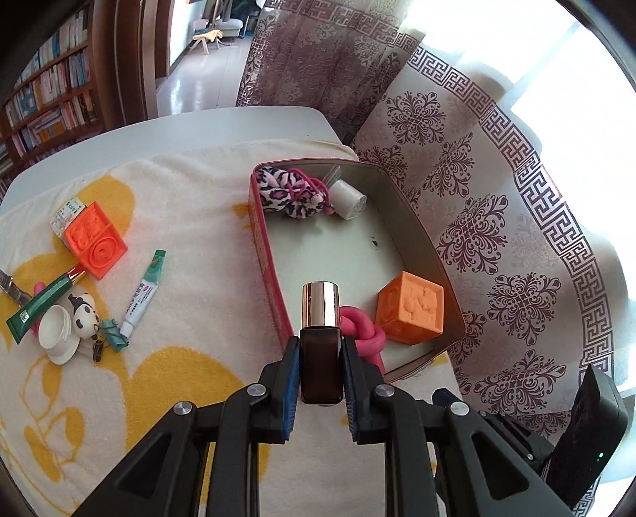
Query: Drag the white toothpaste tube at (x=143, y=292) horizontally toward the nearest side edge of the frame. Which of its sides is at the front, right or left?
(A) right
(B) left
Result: (B) left
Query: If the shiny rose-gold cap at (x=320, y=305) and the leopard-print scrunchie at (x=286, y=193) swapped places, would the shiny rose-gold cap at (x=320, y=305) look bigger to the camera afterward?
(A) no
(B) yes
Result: (A) no
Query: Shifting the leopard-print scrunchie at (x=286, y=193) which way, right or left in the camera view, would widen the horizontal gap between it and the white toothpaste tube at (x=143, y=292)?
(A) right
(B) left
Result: (A) right
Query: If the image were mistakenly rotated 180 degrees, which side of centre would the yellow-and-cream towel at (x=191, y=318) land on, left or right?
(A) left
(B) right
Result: (B) right
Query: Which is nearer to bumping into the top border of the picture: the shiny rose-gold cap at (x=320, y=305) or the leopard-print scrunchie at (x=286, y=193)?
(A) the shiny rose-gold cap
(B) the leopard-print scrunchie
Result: (B) the leopard-print scrunchie
